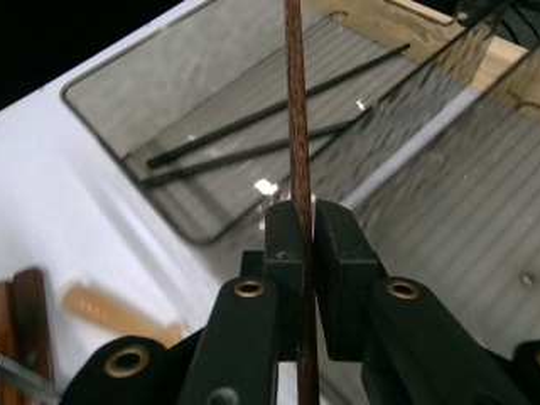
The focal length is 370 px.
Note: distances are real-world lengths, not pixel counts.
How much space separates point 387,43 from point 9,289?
34.5 centimetres

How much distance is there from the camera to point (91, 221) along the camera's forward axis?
26.7cm

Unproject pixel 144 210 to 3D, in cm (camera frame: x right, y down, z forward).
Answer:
(-9.2, 0.6, 26.7)

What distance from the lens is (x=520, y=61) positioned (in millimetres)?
197

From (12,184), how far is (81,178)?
0.06m

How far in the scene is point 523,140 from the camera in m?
0.26

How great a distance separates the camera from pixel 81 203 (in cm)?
27.7

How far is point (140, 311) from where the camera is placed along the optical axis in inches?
9.00

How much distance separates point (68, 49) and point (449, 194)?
0.40 metres

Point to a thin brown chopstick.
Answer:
[297, 127]

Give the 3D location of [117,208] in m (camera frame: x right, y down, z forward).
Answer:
(-0.113, 0.004, 0.270)

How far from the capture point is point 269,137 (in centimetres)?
28.5

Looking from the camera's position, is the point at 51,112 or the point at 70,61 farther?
the point at 70,61

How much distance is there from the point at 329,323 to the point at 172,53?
0.806 ft

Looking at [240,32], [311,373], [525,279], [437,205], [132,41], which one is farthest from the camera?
[132,41]

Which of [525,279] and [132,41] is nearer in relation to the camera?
[525,279]

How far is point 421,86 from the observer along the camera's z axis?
21.7cm

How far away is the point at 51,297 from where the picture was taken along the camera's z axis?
0.24m
